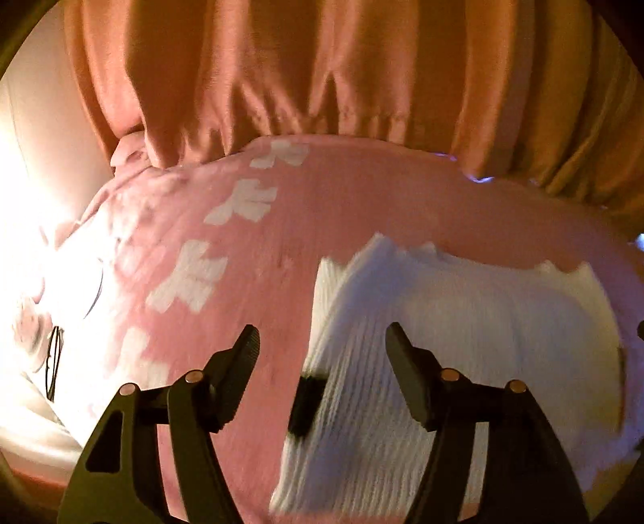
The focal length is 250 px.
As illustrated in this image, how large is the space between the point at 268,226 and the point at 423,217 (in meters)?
0.221

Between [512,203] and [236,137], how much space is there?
55.3 cm

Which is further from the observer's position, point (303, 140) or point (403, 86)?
point (303, 140)

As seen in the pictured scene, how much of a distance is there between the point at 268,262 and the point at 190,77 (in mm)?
384

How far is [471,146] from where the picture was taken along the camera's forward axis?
1.190 ft

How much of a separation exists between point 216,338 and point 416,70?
47.9 cm

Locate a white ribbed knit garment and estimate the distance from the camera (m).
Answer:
[463,343], 0.191 m

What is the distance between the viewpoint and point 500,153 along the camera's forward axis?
0.347 metres

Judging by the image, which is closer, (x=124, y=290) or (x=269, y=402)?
(x=269, y=402)

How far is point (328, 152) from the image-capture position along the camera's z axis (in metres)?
0.440

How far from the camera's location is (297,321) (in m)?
0.250

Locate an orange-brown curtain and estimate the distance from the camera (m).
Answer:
(322, 69), 0.328 m

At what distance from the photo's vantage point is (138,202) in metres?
0.387

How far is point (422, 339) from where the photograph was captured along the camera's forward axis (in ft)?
0.641

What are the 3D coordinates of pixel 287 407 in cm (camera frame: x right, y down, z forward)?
(-2.9, 13.0, 19.8)

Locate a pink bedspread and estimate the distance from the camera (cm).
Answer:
(342, 202), 35.8 cm

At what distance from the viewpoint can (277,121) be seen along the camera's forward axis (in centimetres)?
42.3

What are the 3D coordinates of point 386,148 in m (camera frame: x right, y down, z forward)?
(0.130, -0.225, 0.440)

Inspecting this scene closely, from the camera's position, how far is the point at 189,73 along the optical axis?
12.13 inches
